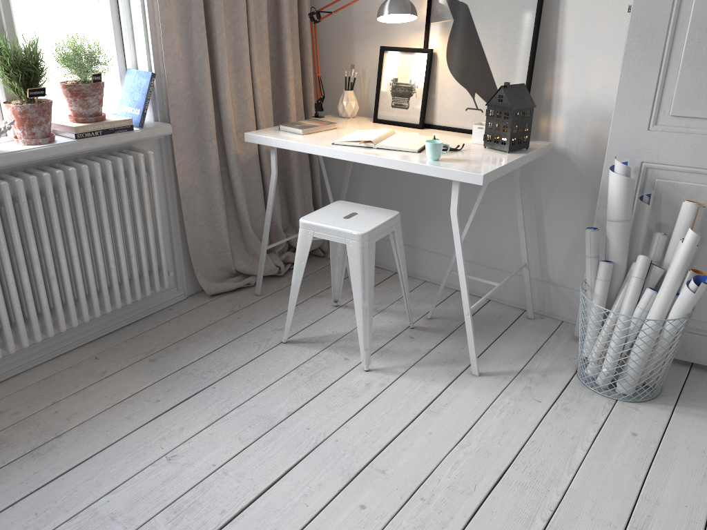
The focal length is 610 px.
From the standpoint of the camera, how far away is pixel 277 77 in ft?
9.53

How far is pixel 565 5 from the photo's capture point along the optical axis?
231cm

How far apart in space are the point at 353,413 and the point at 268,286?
3.57 feet

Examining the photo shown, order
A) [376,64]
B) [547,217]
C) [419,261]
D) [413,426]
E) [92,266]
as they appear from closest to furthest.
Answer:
[413,426], [92,266], [547,217], [376,64], [419,261]

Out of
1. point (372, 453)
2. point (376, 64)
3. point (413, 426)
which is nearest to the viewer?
point (372, 453)

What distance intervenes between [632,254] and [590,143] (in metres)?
0.48

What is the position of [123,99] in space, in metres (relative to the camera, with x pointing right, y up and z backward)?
(-0.92, 0.66, -2.46)

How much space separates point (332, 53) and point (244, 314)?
134cm

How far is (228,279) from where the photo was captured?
293 cm

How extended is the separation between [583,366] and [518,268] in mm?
484

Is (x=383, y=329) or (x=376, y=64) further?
(x=376, y=64)

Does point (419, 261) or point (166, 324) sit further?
point (419, 261)

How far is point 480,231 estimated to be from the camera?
2.82 metres

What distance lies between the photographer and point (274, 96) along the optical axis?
2942 millimetres

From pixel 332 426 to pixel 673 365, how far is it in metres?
1.37

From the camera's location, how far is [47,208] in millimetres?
2160

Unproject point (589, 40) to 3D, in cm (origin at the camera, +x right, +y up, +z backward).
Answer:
(89, 84, -230)

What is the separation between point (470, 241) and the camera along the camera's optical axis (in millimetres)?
2874

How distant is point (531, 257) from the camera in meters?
2.72

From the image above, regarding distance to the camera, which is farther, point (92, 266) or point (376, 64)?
point (376, 64)

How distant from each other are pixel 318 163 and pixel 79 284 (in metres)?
1.34

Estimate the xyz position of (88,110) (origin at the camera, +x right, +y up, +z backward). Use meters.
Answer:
(-0.97, 0.56, -2.24)

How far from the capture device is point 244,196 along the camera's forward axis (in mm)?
2776
